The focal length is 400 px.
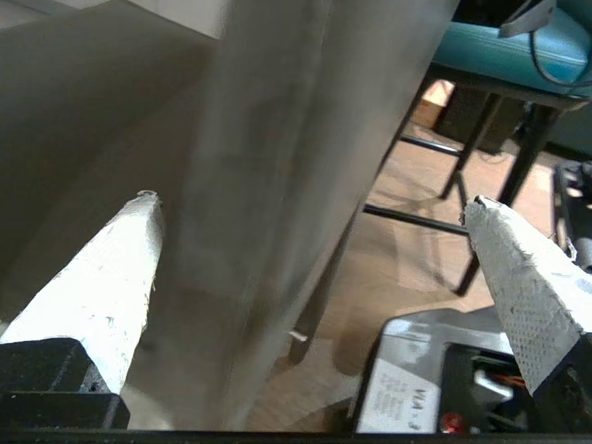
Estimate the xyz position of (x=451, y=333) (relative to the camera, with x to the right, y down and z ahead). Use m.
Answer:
(0.255, 0.184, 0.665)

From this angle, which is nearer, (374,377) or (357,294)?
(374,377)

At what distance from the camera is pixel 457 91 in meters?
1.524

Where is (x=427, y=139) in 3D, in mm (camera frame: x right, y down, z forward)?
(524, -330, 1628)

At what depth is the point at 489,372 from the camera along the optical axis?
0.621 meters

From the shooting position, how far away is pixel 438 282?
108.0 cm

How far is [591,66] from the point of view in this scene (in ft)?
2.187

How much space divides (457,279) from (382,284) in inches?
8.92

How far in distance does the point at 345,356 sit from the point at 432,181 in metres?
0.791

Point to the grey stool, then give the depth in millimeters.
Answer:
[504, 44], 645 millimeters

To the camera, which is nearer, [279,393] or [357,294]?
[279,393]

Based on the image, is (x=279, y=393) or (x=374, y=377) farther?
(x=279, y=393)

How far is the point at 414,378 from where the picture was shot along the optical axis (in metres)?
0.594

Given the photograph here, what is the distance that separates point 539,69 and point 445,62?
0.491 ft

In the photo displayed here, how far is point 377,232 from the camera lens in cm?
116.8

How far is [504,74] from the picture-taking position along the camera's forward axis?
2.239 feet

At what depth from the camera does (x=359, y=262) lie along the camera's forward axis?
3.508 feet

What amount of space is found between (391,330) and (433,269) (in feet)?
1.671
